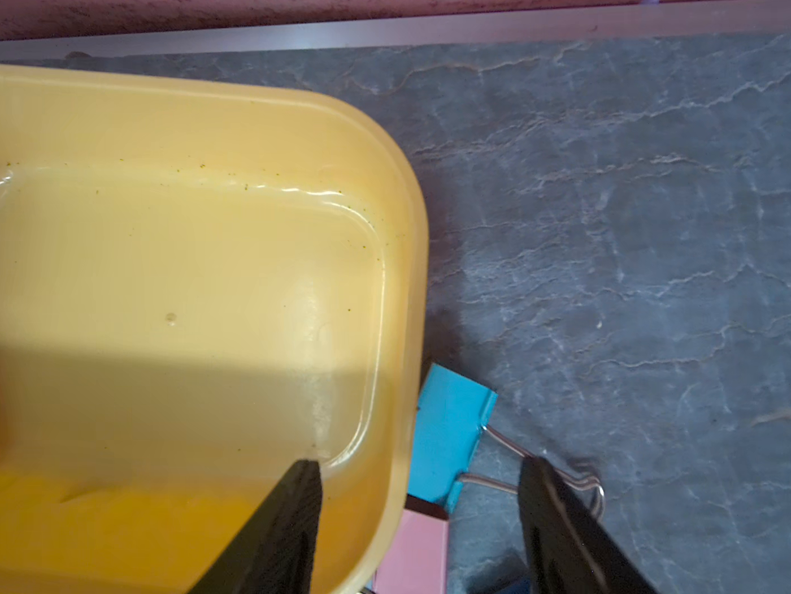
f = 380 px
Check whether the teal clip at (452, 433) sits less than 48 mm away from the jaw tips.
no
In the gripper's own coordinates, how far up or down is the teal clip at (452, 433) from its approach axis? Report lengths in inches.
1.9 down
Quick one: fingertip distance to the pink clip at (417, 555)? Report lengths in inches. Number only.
3.6
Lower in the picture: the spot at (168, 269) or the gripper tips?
the gripper tips
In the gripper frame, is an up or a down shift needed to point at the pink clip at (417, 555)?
down
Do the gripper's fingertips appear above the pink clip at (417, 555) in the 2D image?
yes
